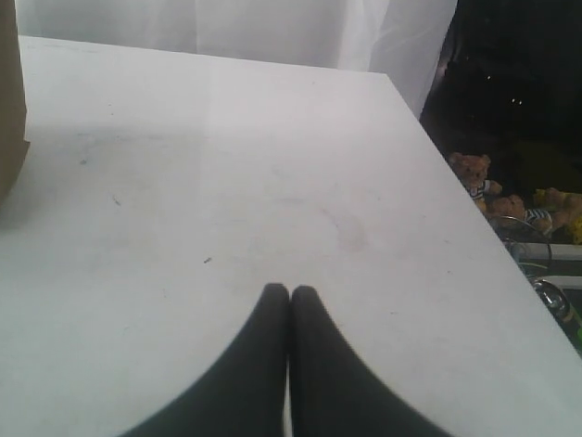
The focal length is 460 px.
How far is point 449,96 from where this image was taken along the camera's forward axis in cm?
244.6

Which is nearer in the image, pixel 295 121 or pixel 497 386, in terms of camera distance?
pixel 497 386

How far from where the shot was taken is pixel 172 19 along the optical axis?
729mm

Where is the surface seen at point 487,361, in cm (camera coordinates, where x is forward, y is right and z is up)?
(31.1, 13.0, -9.5)

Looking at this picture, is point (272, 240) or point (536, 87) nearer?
point (272, 240)

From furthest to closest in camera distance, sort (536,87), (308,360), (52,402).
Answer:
(536,87), (52,402), (308,360)

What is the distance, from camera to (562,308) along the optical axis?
1.260 m

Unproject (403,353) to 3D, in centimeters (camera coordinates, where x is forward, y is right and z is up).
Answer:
(30.7, 7.4, -8.9)

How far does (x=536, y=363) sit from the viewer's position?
31.5 centimetres

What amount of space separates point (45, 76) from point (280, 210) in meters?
0.367

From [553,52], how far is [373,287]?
268.7cm

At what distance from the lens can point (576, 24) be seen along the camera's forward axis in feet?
7.465

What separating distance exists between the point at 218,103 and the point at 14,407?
404 mm

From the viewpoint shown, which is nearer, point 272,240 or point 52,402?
point 52,402

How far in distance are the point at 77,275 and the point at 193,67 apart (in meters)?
0.412

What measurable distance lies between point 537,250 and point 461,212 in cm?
124.0

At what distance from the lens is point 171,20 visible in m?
0.730

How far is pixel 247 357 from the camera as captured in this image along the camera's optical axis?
3.24 inches

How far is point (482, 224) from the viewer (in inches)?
17.15

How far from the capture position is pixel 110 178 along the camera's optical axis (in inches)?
16.25

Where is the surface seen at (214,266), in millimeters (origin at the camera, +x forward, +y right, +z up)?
(345, -57, -36)

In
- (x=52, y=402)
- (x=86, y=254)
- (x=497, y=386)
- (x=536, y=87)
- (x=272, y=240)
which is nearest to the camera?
(x=52, y=402)

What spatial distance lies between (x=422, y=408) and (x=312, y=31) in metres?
0.657
